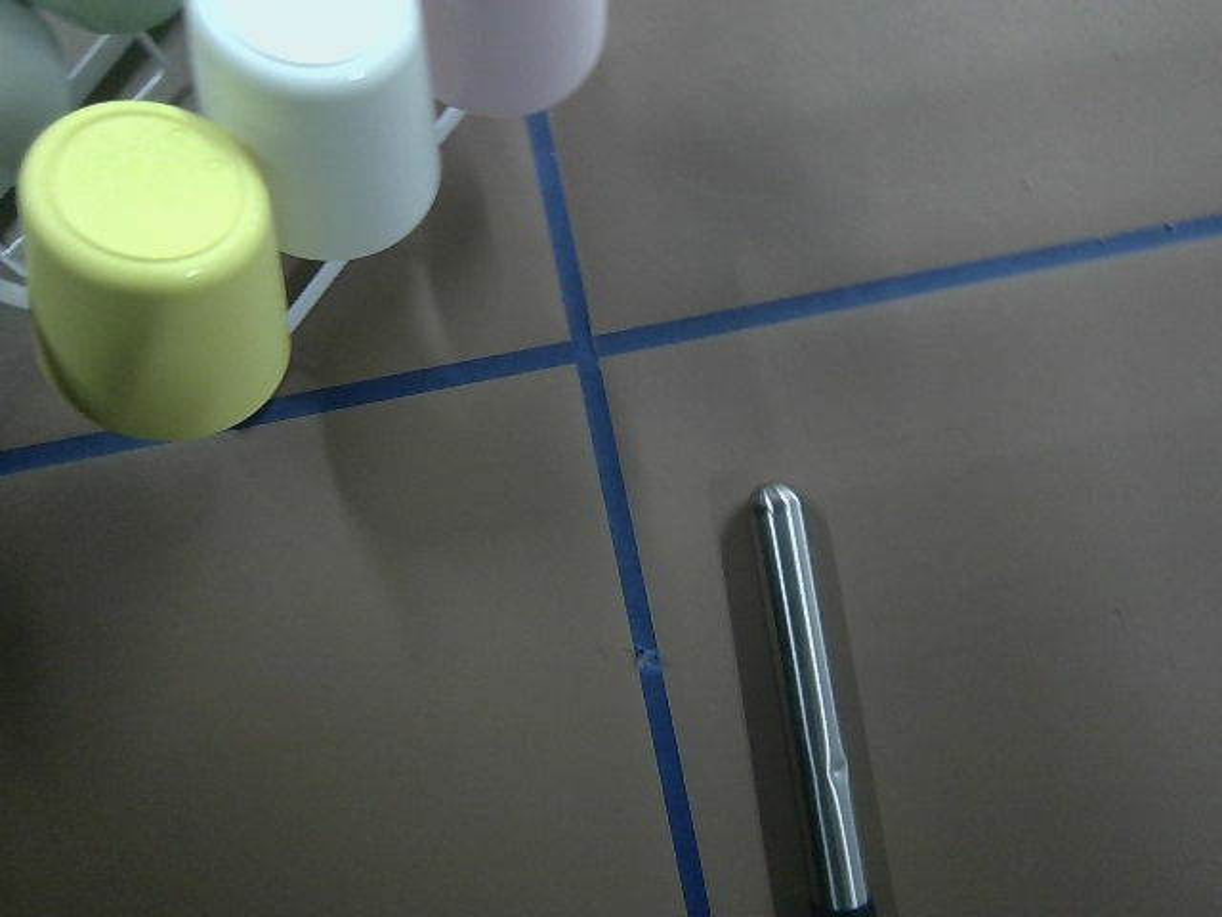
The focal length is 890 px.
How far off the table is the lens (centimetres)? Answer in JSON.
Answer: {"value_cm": 37.6}
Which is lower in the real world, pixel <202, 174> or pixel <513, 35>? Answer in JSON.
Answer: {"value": "pixel <513, 35>"}
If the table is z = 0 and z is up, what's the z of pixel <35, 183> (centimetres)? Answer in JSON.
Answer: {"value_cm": 15.8}
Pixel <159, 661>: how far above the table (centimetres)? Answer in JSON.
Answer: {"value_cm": 0.0}
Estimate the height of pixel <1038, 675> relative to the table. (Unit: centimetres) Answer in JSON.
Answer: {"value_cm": 0.0}
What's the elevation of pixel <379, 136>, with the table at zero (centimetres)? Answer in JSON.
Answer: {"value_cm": 13.0}
